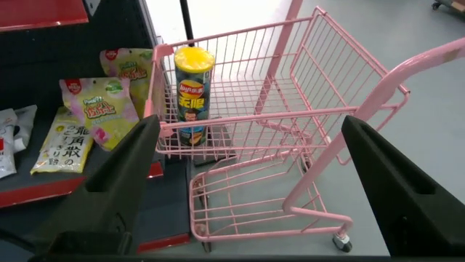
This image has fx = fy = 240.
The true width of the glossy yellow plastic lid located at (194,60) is 6.7 cm.
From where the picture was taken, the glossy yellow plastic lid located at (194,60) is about 39.5 cm away.
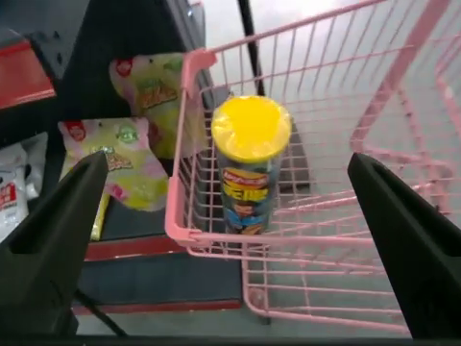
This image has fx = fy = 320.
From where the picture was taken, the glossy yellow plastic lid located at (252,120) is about 26.9 cm away.
